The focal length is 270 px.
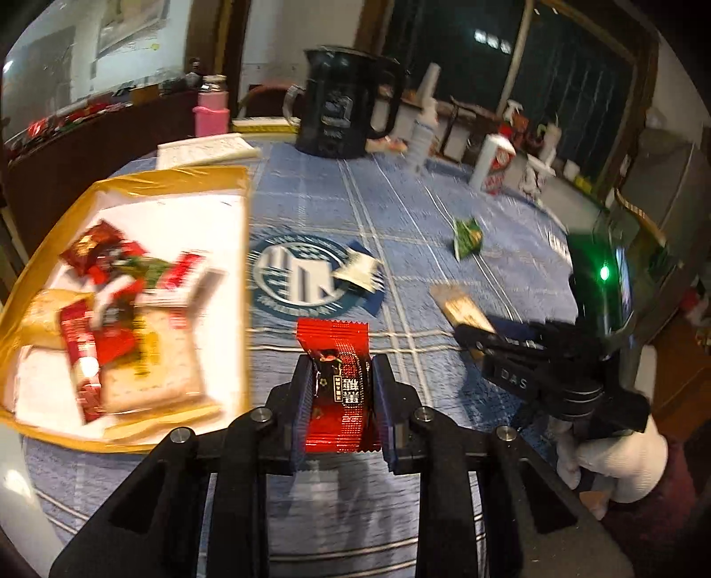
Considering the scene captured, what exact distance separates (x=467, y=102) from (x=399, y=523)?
1808mm

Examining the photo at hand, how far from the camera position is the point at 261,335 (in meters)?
0.19

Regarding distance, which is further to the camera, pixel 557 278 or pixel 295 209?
pixel 557 278

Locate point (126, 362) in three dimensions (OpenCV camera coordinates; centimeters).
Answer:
(-13.4, 4.3, 12.6)

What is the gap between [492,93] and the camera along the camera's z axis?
111.5cm

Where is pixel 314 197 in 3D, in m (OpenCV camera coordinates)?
(-0.039, -0.129, 0.360)

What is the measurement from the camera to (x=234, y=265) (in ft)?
0.77

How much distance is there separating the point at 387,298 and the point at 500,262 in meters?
0.22

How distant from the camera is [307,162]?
46.5cm

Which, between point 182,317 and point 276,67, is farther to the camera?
point 276,67

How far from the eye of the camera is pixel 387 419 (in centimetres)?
7.9

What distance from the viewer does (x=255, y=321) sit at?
0.20 m

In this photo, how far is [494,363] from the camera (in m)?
0.15

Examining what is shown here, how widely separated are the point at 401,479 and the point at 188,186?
38.0cm

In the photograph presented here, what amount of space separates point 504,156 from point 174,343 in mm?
672

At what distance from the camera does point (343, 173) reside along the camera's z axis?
451 millimetres
